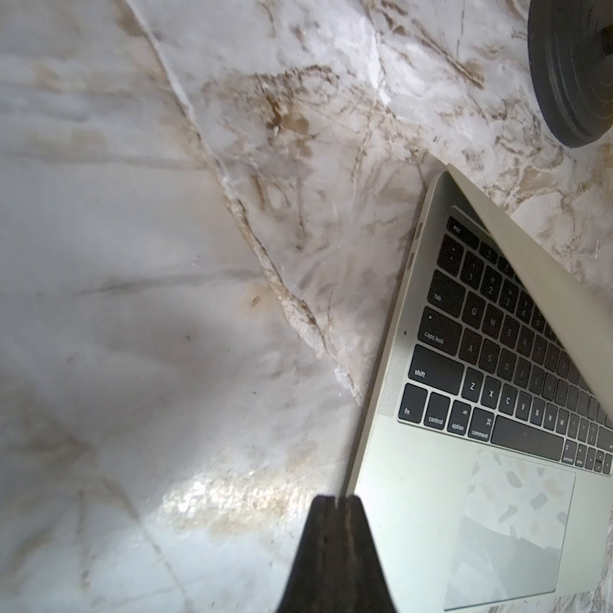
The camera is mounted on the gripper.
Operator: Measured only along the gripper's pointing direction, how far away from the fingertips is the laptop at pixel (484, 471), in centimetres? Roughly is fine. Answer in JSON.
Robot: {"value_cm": 8}
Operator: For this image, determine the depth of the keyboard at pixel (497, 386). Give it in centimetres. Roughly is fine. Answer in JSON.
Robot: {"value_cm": 21}
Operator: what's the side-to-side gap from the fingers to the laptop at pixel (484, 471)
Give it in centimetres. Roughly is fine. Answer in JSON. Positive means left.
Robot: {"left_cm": -9}
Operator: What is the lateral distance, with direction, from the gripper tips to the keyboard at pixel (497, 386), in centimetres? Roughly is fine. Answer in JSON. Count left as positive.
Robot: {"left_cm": -10}
